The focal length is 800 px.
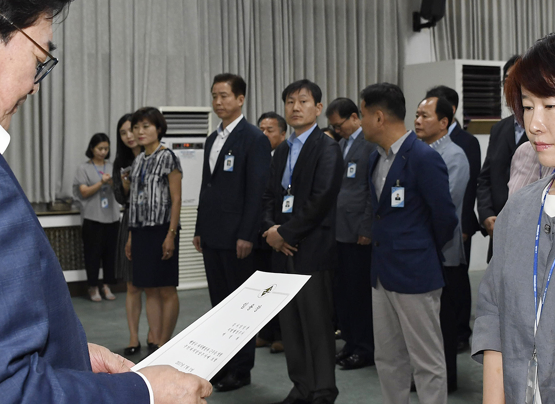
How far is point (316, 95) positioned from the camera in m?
4.38

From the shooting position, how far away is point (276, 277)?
1506mm

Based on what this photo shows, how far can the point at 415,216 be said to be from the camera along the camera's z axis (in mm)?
3429

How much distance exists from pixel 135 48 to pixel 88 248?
6.64ft

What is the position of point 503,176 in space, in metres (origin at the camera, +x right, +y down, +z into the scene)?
(1.27, -0.14, 4.53)

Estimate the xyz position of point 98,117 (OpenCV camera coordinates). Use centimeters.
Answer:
(-174, -81, 778)

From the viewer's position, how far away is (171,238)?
4865 mm

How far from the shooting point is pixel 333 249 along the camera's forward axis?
406 cm

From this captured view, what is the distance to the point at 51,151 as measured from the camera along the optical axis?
7.57 metres

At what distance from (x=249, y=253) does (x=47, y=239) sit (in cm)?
342

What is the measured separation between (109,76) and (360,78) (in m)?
2.82

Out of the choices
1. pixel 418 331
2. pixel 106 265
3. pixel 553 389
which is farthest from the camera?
pixel 106 265

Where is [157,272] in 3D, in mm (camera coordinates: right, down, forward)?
(-738, 436, 4906)

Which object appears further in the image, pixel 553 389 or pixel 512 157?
pixel 512 157

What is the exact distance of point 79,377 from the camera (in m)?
0.98

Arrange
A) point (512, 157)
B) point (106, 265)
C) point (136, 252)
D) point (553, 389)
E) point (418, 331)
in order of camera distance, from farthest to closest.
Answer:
point (106, 265) > point (136, 252) > point (512, 157) > point (418, 331) > point (553, 389)

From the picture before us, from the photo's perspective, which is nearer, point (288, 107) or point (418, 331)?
point (418, 331)

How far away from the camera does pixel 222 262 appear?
4.61m

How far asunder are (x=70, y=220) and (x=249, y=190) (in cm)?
372

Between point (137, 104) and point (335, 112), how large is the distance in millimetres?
3098

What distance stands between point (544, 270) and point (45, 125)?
22.0ft

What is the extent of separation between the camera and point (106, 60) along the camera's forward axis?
781 cm

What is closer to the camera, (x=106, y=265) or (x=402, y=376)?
(x=402, y=376)
